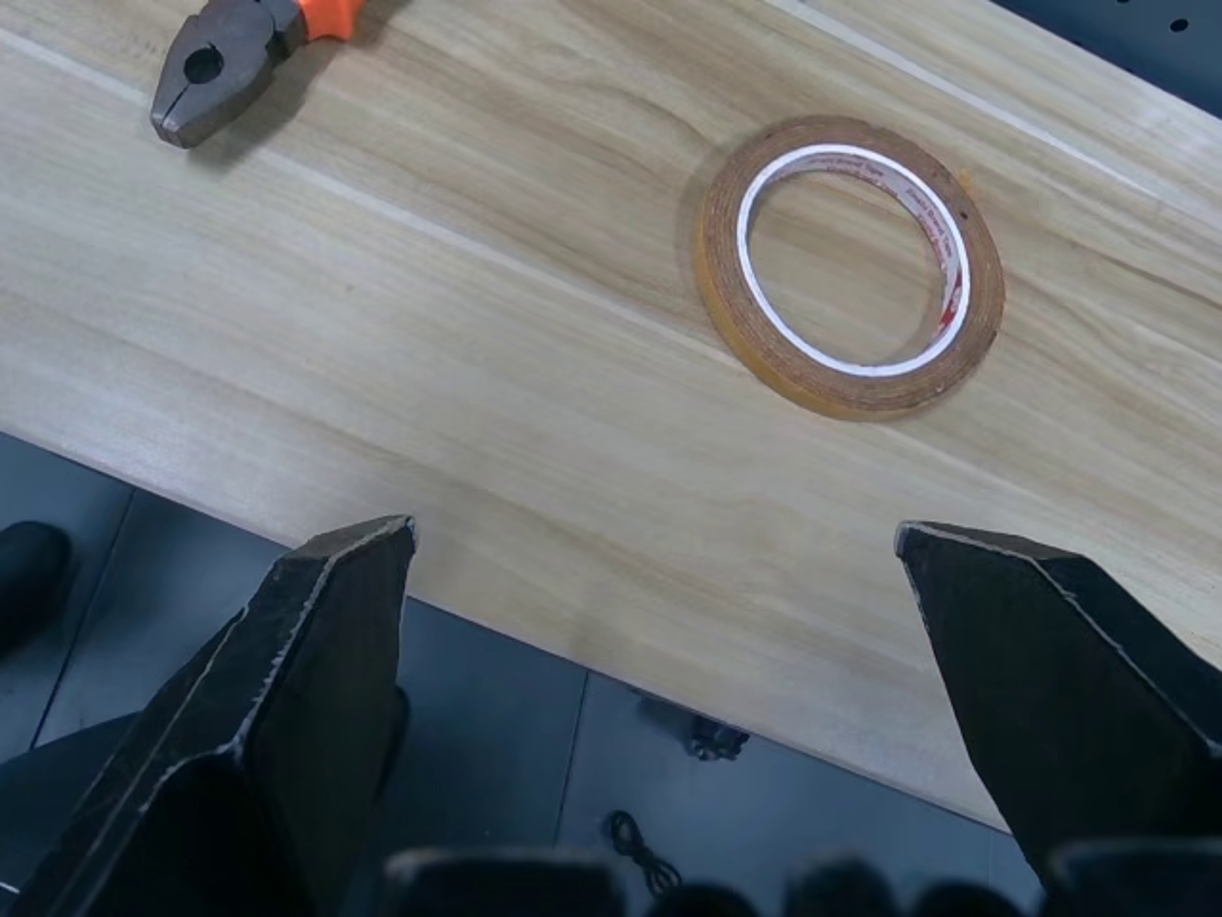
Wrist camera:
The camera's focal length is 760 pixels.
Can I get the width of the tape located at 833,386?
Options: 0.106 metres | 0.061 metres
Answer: 0.106 metres
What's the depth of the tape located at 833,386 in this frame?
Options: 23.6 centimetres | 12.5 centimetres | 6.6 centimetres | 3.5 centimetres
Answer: 23.6 centimetres
